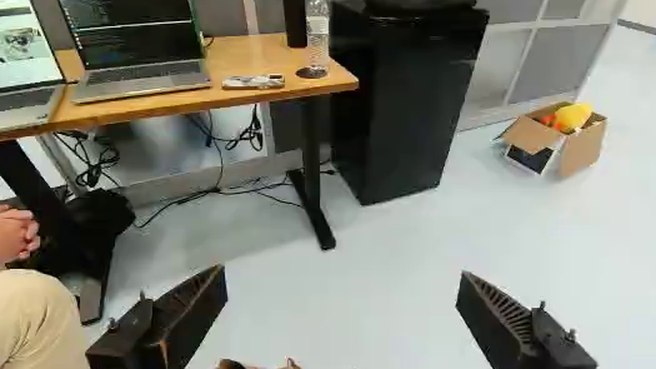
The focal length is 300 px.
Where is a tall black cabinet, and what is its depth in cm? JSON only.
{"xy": [404, 96], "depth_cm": 116.2}
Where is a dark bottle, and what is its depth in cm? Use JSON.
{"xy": [294, 3], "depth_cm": 87.1}
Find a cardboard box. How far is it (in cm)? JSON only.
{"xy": [580, 150], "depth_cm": 164.1}
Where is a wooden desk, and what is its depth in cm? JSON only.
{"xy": [263, 53], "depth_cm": 92.3}
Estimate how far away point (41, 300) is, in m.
0.46
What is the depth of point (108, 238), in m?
1.17
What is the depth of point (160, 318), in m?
0.13
